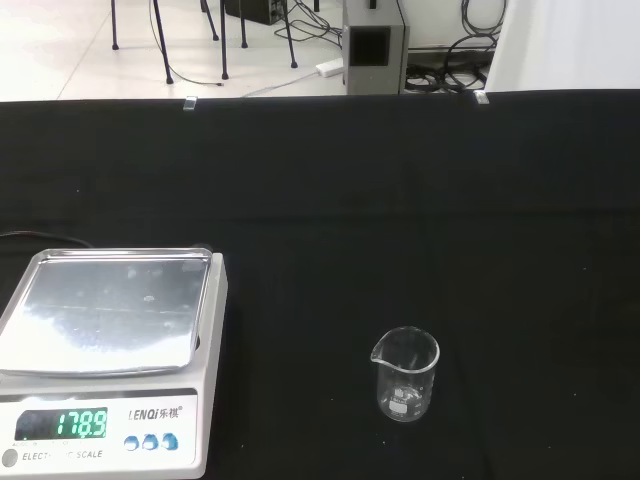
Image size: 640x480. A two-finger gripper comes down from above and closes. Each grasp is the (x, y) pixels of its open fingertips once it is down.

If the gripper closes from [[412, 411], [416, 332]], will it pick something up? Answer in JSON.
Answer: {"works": true}

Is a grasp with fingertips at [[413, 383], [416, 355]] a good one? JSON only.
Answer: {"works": false, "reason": "too_narrow"}

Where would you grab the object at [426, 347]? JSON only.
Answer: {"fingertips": [[360, 359], [447, 375]]}

